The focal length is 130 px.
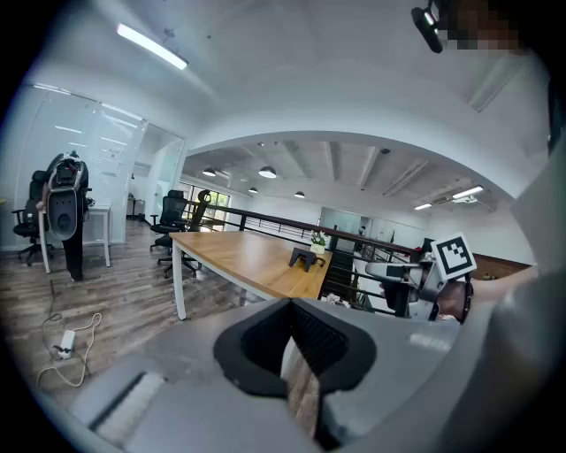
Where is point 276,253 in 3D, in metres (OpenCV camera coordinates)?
(-0.066, 0.168, 0.884)

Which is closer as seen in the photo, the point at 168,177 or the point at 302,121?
the point at 302,121

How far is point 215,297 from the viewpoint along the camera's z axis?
1294 millimetres

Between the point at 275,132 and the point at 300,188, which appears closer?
the point at 275,132

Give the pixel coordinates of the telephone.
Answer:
(304, 257)

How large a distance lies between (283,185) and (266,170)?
8.919 feet

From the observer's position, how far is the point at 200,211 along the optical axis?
156.9cm

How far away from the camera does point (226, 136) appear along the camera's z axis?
6.619 ft

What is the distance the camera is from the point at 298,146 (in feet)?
12.894

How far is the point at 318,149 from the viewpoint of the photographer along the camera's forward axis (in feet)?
12.662

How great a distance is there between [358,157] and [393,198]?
2560 mm

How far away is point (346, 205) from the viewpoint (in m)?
5.313

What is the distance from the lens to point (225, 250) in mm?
717

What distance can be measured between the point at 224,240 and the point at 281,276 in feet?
1.896

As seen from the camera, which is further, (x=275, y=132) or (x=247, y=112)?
(x=247, y=112)

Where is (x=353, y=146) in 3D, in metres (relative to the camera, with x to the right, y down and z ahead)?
(1.871, -2.300, 3.158)

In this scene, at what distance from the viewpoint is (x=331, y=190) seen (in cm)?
548.3

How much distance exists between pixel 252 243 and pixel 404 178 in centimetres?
494.5
